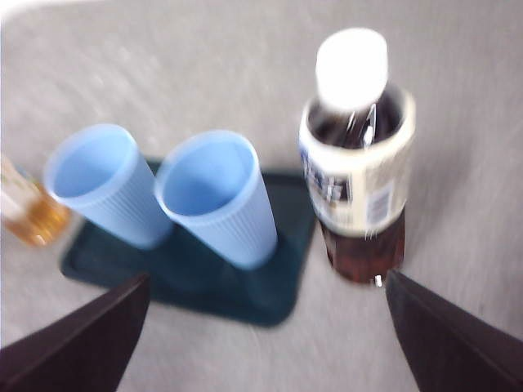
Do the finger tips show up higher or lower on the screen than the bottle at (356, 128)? lower
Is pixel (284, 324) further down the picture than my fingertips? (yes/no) yes
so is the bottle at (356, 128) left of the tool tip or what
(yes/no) no
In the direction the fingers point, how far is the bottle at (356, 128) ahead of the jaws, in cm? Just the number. 7.5
